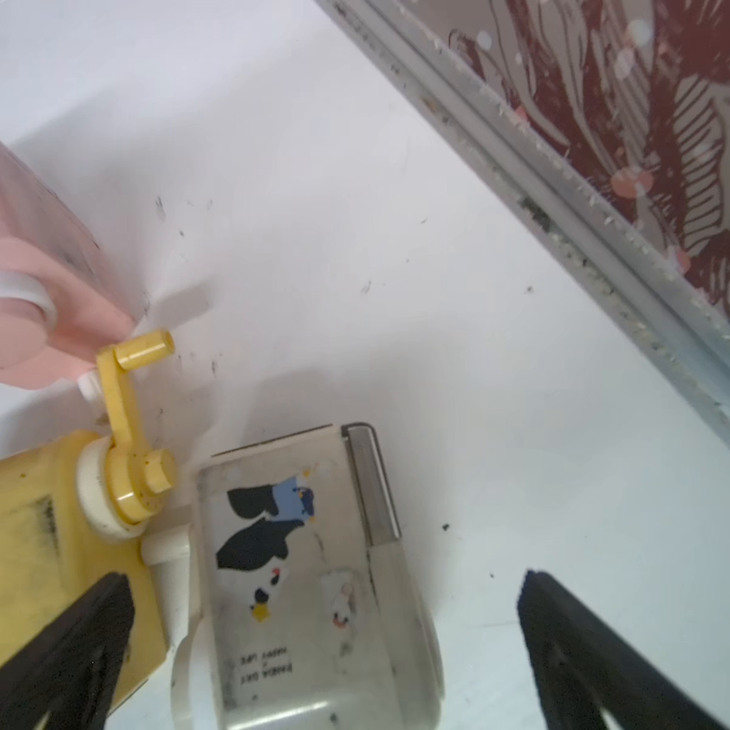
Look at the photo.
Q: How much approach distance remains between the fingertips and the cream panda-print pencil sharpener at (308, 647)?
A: About 0.3 inches
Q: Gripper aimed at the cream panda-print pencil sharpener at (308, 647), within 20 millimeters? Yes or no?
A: No
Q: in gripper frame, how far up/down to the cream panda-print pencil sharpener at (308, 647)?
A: Down: 1.2 inches
